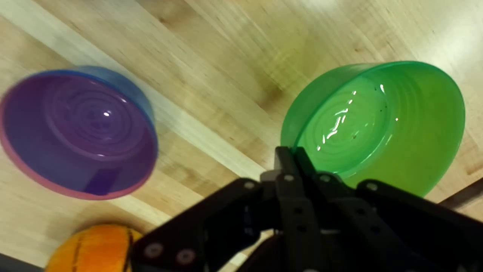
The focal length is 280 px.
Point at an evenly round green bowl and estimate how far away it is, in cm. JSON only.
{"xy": [374, 126], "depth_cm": 21.4}
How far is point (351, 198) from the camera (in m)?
0.10
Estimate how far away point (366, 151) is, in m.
0.22
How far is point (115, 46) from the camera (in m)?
0.23
